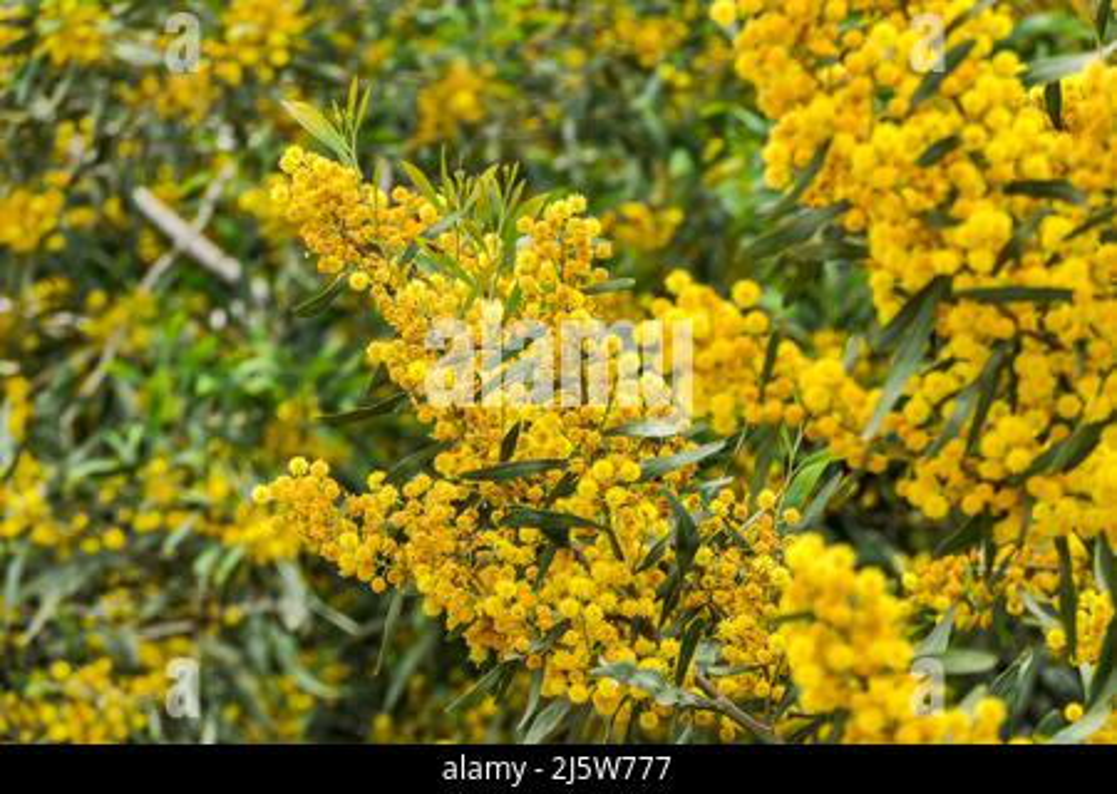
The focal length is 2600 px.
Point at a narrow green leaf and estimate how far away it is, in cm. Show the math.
Pixel: (907, 358)
Edge pixels: (867, 437), (942, 284)
Span in the image = √((942 − 867)² + (437 − 284)²) = 170 px
True span ≈ 6.7 cm
Depth = focal length × true span ÷ span in the image = 2600 × 6.7 ÷ 170 = 102.5 cm
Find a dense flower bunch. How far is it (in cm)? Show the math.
Pixel: (520, 457)
Edge pixels: (296, 150), (743, 695)
Span in the image = √((743 − 296)² + (695 − 150)²) = 705 px
True span ≈ 31.5 cm
Depth = focal length × true span ÷ span in the image = 2600 × 31.5 ÷ 705 = 116.2 cm
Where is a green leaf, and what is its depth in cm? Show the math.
Pixel: (1068, 594)
Edge pixels: (1063, 539), (1073, 656)
Span in the image = √((1073 − 1063)² + (656 − 539)²) = 117 px
True span ≈ 4.8 cm
Depth = focal length × true span ÷ span in the image = 2600 × 4.8 ÷ 117 = 106.7 cm
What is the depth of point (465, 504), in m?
1.17
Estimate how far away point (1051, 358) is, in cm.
102.0
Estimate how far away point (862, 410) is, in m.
1.02
